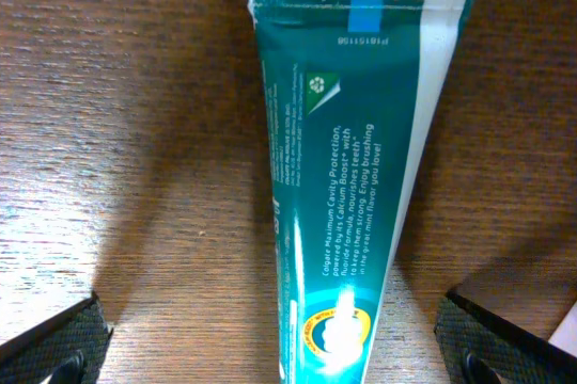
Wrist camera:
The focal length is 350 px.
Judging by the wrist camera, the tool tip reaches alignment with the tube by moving up.
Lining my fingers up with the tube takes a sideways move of 1.4 cm to the right.
